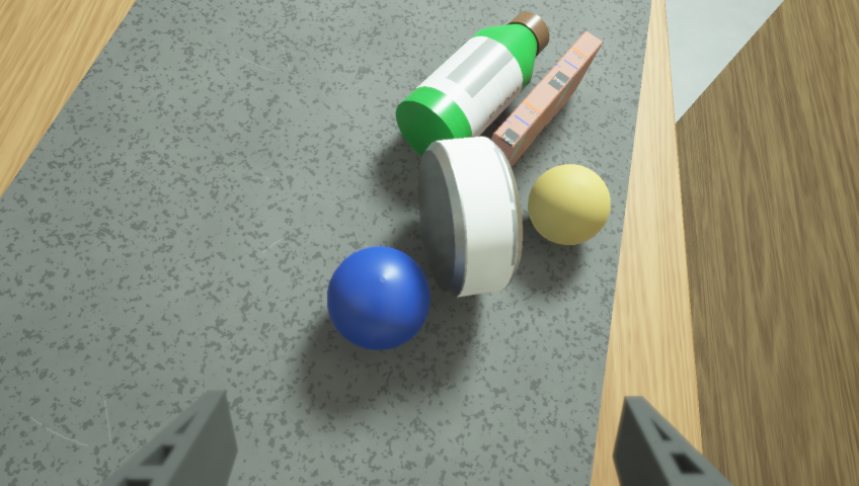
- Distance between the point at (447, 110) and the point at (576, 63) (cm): 9.3 centimetres
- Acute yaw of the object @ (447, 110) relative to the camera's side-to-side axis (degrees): 52°
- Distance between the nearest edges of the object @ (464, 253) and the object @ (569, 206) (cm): 2.9 centimetres
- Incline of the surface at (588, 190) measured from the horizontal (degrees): 10°
